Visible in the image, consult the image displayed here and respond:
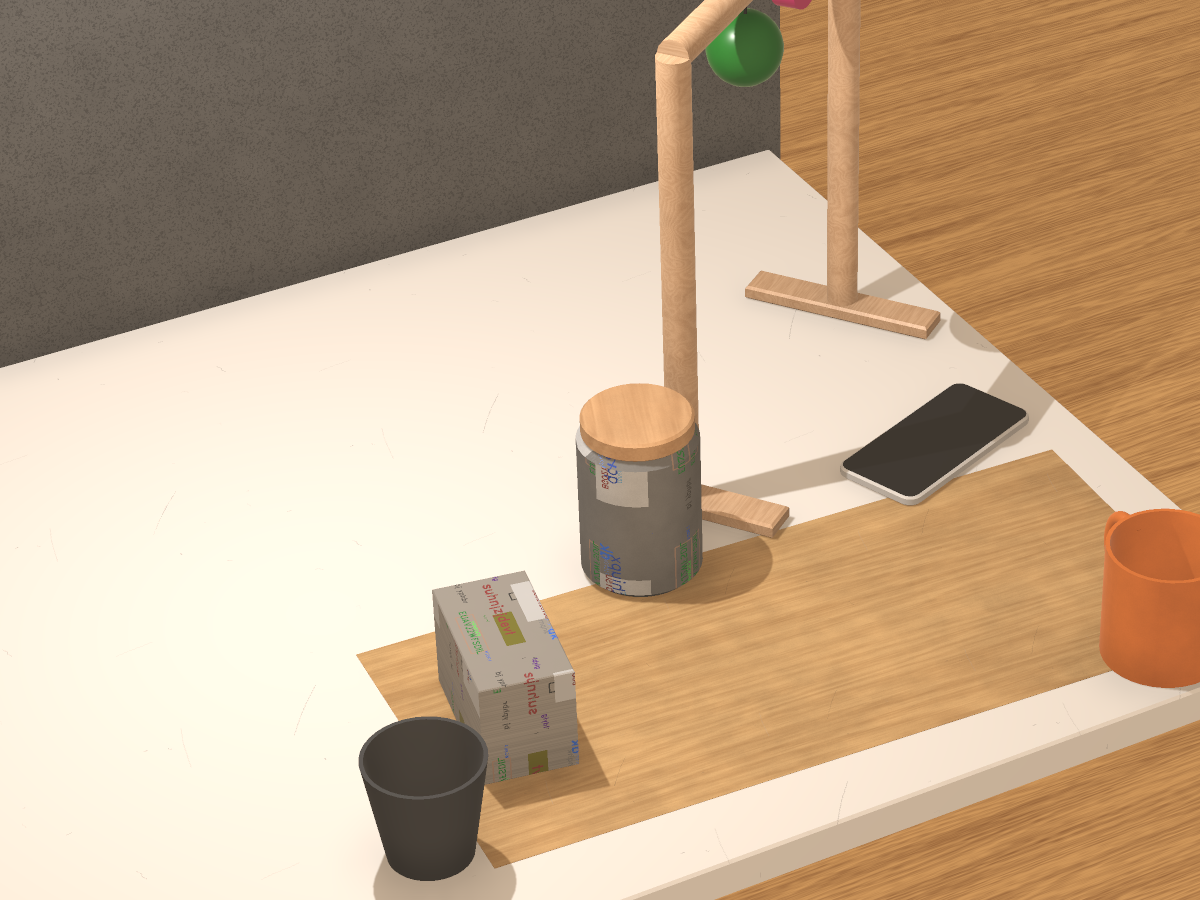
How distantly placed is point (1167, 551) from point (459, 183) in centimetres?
76.0

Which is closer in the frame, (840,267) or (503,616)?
(503,616)

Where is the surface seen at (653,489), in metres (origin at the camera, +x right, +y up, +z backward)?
(0.038, -0.028, -2.434)

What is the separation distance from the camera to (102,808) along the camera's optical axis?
91.26 inches

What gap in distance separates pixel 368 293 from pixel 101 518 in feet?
1.191

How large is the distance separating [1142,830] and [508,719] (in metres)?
1.317

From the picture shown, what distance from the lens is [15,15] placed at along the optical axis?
2.625 m

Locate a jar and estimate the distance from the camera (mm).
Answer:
(639, 490), 2433 mm

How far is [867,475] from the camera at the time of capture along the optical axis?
2596 millimetres

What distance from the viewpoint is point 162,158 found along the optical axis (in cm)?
274.9

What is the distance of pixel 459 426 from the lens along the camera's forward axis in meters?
2.685

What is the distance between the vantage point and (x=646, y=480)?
2.428 metres

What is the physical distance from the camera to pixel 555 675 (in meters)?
2.291

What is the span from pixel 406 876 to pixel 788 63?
2.725 metres

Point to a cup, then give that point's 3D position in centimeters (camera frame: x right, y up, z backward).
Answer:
(426, 794), at (-11.5, -22.8, -228.1)

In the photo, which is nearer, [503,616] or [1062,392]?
[503,616]

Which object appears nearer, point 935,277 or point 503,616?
point 503,616

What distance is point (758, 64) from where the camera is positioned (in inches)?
97.19

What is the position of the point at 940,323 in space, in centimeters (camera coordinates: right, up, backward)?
(27.6, 10.2, -278.5)
